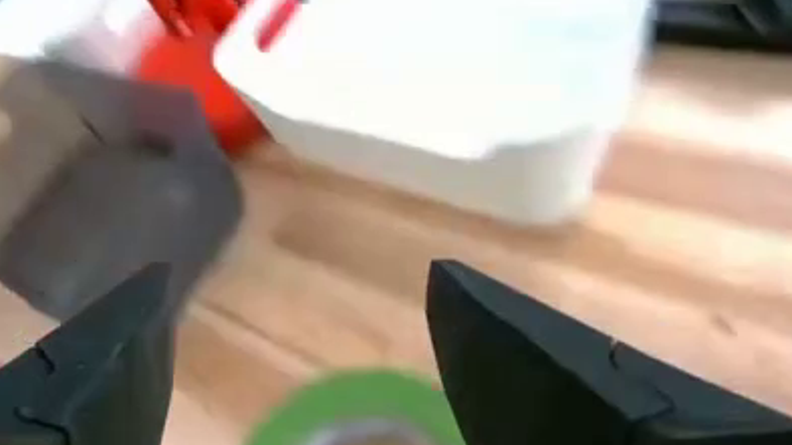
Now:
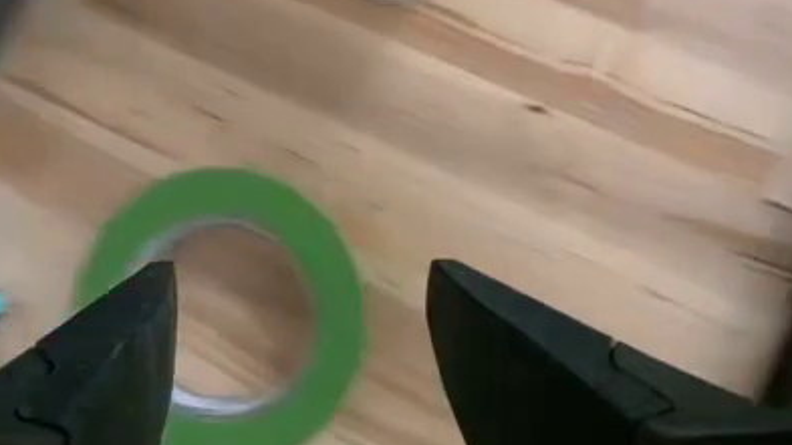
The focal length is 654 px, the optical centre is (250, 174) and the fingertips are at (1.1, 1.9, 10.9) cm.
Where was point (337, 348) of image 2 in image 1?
out of view
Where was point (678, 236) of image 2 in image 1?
out of view
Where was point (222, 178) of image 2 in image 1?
[374, 380]
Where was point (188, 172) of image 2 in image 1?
[342, 374]
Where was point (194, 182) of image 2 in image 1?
[344, 383]
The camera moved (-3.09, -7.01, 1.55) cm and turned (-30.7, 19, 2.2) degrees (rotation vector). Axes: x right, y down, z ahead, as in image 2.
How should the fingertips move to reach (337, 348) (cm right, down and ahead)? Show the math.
Same point in image 1: out of view, so can't triangulate
Estimated depth ≈ 25.9 cm
Right of the camera = (x - centre x) * depth / focal length = (337 - 250) * 25.9 / 654 = 3.4 cm
Down from the camera = (y - centre y) * depth / focal length = (348 - 174) * 25.9 / 654 = 6.9 cm
From the fingertips = (right, down, depth) - fingertips = (3.4, 6.9, 25.9) - (1.1, 1.9, 10.9) = (2.3, 5.0, 15.0) cm
Between the fingers? no
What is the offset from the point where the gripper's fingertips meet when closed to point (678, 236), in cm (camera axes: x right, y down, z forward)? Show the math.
Same point in image 1: out of view, so can't triangulate
Estimated depth ≈ 27.0 cm
Right of the camera = (x - centre x) * depth / focal length = (678 - 250) * 27.0 / 654 = 17.7 cm
Down from the camera = (y - centre y) * depth / focal length = (236 - 174) * 27.0 / 654 = 2.6 cm
From the fingertips = (right, down, depth) - fingertips = (17.7, 2.6, 27.0) - (1.1, 1.9, 10.9) = (16.6, 0.7, 16.1) cm
Between the fingers? no
